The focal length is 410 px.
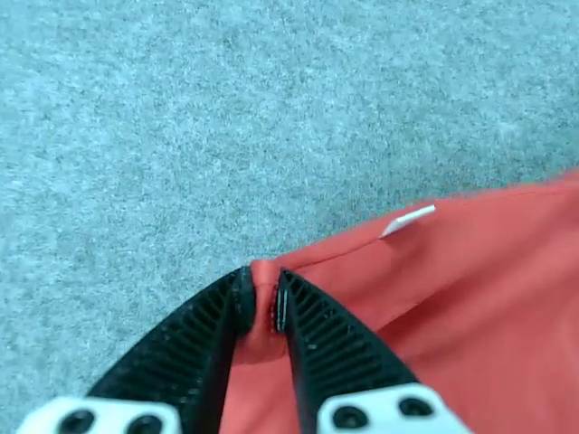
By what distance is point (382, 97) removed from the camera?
0.26m

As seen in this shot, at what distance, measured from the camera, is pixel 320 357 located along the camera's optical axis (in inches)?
3.57

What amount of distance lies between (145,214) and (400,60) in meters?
0.18

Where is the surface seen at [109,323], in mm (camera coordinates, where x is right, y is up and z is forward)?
(-83, -55, 205)

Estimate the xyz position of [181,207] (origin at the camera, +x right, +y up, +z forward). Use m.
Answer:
(-0.053, 0.002, 0.223)

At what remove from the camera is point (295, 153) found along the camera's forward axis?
0.24m

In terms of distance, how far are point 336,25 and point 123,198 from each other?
17.0cm

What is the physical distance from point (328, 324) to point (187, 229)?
13.5 centimetres

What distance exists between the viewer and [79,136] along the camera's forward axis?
0.730 feet

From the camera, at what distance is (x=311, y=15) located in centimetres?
26.4

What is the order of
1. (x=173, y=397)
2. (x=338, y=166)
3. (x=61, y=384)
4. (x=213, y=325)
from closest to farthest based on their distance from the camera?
(x=173, y=397), (x=213, y=325), (x=61, y=384), (x=338, y=166)

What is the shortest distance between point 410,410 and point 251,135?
0.18 meters

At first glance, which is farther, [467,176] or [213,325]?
[467,176]

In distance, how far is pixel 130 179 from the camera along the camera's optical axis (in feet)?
0.73

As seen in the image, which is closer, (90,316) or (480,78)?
(90,316)

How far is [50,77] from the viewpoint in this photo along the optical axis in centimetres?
22.7

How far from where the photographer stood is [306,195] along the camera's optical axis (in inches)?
9.24
